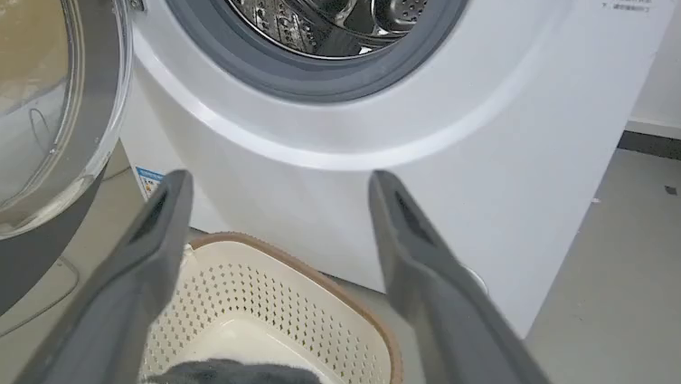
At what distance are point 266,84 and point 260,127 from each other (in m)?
0.064

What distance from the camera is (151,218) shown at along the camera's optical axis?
9.2 cm

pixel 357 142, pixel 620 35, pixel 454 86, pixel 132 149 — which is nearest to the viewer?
pixel 620 35

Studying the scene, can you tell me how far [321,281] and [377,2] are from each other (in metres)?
0.520

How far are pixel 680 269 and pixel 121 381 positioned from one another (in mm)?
872

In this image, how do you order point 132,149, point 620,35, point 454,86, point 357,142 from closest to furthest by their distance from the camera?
1. point 620,35
2. point 454,86
3. point 357,142
4. point 132,149

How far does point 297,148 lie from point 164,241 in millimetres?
473

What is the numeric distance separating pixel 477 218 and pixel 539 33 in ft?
0.668

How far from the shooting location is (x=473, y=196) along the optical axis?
0.490 metres

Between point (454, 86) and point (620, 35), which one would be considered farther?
point (454, 86)

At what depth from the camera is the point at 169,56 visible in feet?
1.752

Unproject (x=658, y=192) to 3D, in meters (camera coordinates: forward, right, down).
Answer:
(0.870, 0.559, -0.002)

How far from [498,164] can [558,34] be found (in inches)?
5.24

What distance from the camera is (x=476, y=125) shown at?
0.436 meters

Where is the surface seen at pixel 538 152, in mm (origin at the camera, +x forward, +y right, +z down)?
(431, 177, -37)

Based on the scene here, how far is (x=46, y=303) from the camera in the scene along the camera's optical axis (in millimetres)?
663

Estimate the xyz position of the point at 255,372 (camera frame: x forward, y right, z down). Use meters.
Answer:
(0.474, -0.090, 0.189)

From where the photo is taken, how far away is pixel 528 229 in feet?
1.625

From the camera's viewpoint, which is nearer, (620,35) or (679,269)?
(620,35)

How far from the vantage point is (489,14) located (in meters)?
0.382

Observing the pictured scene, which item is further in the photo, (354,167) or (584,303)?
(584,303)

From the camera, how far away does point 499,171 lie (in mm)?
459

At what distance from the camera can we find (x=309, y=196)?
58.3 cm
